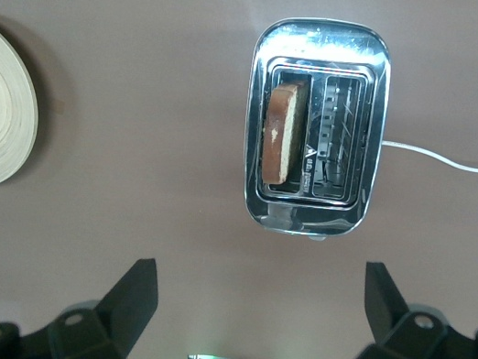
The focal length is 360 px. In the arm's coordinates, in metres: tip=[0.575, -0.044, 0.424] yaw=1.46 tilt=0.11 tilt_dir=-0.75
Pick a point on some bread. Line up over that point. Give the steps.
Bread: pixel (287, 109)
Where the gripper would land: (288, 155)
Gap right in the image ≈ -0.001 m
Gap up in the image ≈ 0.050 m
Image right, in the arm's axes = (cos(yaw), sin(yaw)) = (cos(1.46), sin(1.46)) = (0.111, 0.994)
Image up, in the arm's axes = (-sin(yaw), cos(yaw)) = (-0.994, 0.111)
Move = gap right × image right + gap up × image up = -0.001 × (0.111, 0.994) + 0.050 × (-0.994, 0.111) = (-0.050, 0.005) m
Target = tip + move = (0.575, -0.044) + (-0.050, 0.005) = (0.525, -0.039) m
Distance to move = √((-0.050)² + 0.005²) = 0.050 m
Lined up before moving (within 0.02 m)? 0.050 ≥ 0.02, so no
